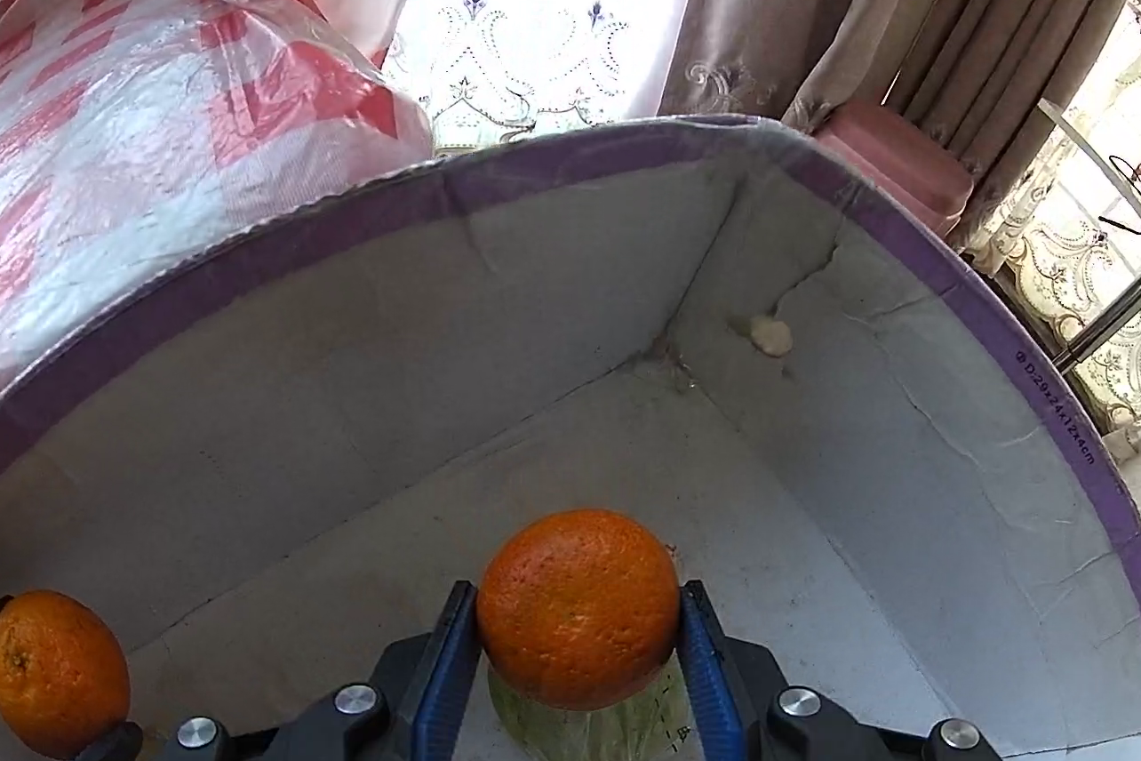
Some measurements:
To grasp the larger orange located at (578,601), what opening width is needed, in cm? 4.0
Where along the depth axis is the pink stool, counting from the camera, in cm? 67.1
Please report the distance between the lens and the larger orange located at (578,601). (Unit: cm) 10.1
